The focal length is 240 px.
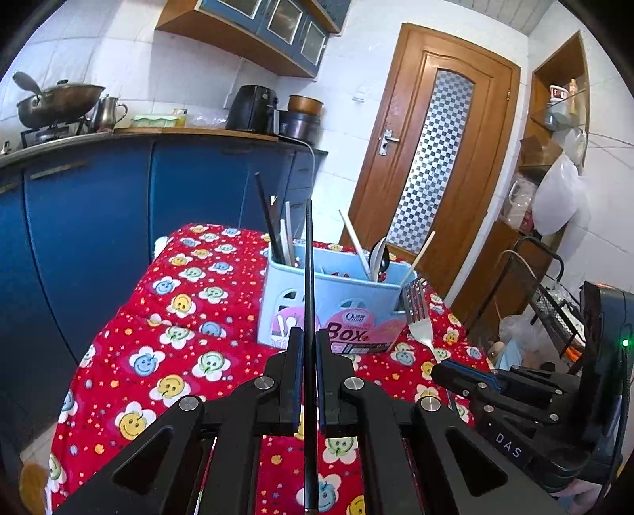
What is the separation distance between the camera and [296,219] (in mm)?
1634

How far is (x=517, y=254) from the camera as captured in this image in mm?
479

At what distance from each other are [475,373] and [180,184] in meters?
0.823

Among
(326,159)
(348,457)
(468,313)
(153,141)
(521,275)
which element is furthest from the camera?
(326,159)

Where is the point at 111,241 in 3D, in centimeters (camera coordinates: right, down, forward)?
(-54.7, -8.2, 50.1)

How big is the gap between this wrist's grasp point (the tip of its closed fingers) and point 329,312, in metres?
0.134

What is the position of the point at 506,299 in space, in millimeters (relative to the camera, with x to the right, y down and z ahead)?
(736, 106, 708)

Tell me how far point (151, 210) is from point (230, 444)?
744mm

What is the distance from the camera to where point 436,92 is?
3.555 ft

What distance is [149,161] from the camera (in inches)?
20.18

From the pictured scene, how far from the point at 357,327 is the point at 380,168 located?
55.53 inches

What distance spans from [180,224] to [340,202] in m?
1.151

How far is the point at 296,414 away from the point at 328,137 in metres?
1.716

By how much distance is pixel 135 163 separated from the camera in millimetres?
474

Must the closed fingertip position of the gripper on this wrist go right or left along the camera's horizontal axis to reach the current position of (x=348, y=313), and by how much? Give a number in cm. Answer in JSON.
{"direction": "right", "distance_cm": 4.0}

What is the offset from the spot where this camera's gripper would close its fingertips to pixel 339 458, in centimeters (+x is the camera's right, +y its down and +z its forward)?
(2.5, 13.5, 4.4)

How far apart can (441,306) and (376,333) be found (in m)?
0.262

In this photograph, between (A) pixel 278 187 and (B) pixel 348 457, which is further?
(A) pixel 278 187

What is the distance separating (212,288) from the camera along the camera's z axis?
1.122 ft

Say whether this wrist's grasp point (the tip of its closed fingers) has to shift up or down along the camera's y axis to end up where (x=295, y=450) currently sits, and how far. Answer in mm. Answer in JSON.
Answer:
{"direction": "down", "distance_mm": 124}

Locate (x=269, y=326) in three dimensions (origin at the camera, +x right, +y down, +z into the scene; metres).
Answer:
(-0.047, 0.062, 0.269)

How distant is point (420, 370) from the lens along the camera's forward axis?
29.3 centimetres

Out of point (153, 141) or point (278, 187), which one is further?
point (278, 187)

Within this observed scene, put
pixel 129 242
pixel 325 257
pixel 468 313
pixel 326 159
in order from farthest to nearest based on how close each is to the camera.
1. pixel 326 159
2. pixel 468 313
3. pixel 129 242
4. pixel 325 257

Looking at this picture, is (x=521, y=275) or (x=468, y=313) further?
(x=468, y=313)

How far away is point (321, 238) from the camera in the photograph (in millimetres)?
1790

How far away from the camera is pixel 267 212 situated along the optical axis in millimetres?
198
